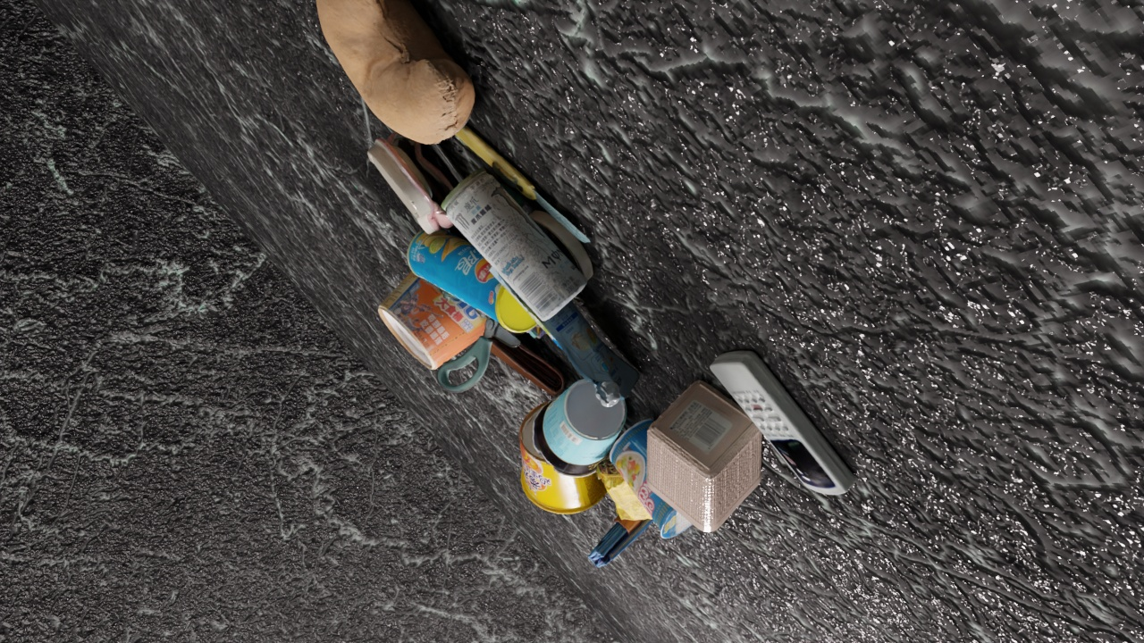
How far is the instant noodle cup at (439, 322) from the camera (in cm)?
117.8
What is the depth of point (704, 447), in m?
0.737
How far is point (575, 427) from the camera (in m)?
0.959
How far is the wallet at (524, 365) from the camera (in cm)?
111.2
